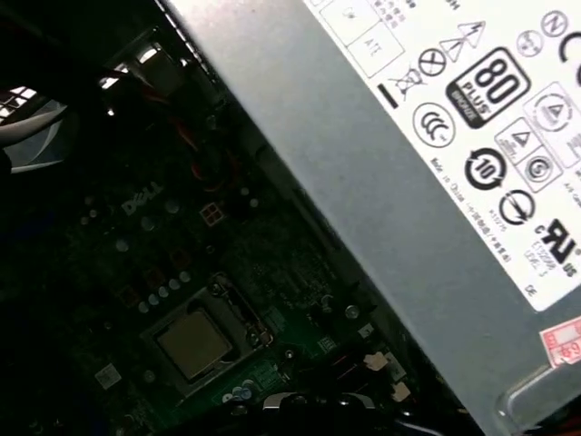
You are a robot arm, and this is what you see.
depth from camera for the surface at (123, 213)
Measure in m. 0.204
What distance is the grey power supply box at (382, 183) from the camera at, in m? 0.060
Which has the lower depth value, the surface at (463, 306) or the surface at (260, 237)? surface at (463, 306)
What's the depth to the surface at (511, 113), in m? 0.059
